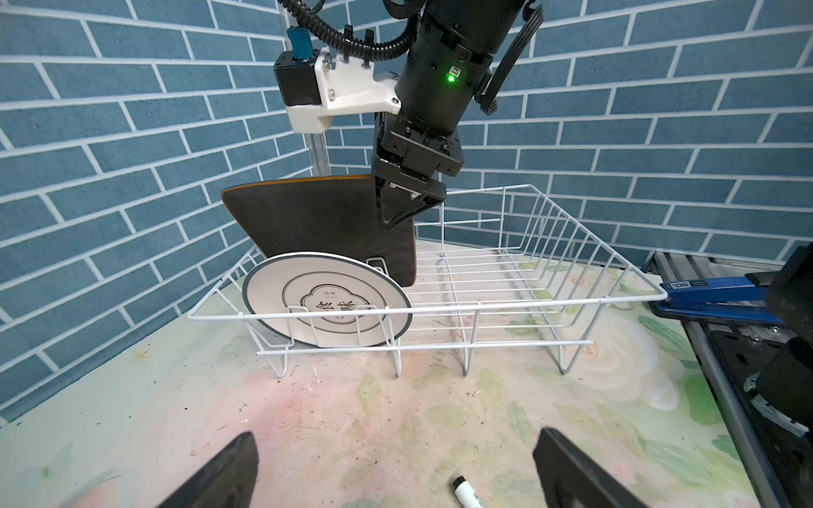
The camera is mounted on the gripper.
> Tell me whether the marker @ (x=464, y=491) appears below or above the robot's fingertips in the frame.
Below.
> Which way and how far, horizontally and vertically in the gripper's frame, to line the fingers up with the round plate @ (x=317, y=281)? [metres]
0.076m to the left / 0.045m down.
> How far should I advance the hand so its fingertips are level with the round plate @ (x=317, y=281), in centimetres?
About 19.6cm.
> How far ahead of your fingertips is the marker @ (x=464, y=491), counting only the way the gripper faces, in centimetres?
About 7.4cm.
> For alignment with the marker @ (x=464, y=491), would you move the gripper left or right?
Right.
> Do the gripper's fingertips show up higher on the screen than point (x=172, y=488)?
Yes.
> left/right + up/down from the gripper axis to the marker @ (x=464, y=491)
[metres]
0.059m to the right / 0.163m down.
